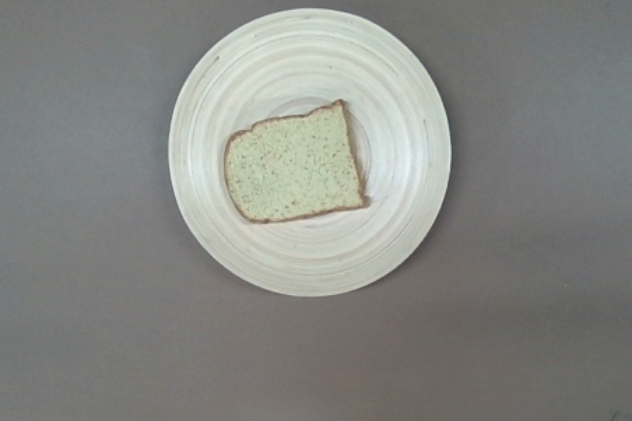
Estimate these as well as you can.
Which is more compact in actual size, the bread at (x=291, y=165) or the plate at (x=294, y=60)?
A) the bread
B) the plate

A

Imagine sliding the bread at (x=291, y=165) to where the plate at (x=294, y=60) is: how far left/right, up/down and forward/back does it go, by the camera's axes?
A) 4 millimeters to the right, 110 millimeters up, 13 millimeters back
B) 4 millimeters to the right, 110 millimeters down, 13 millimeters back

A

